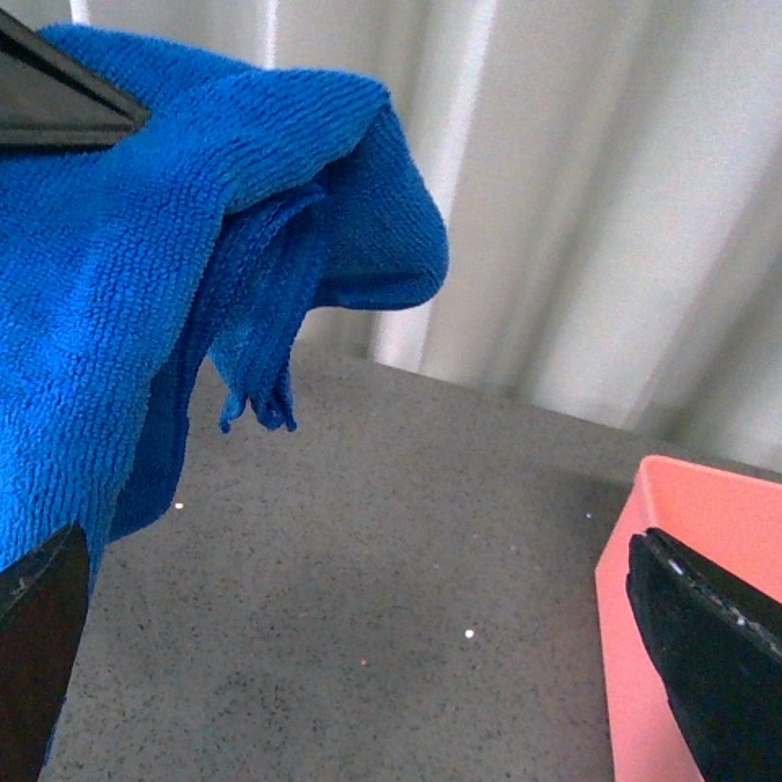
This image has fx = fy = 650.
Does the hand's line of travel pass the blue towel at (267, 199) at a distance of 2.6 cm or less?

No.

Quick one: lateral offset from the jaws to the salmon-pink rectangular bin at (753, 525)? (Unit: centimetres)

Roughly 29 cm to the right for the salmon-pink rectangular bin at (753, 525).

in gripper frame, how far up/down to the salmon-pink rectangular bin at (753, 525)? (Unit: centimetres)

The TCP, moving up or down in the gripper's frame to center on the salmon-pink rectangular bin at (753, 525), needs to go 21 cm down.

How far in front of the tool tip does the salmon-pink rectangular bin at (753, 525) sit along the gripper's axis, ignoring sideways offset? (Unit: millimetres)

About 245 mm along the axis.

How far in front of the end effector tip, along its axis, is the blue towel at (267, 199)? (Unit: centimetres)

The blue towel at (267, 199) is 8 cm ahead.

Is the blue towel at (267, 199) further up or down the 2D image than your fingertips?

In the 2D image, the blue towel at (267, 199) appears further up.

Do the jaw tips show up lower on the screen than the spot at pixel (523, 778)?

No.

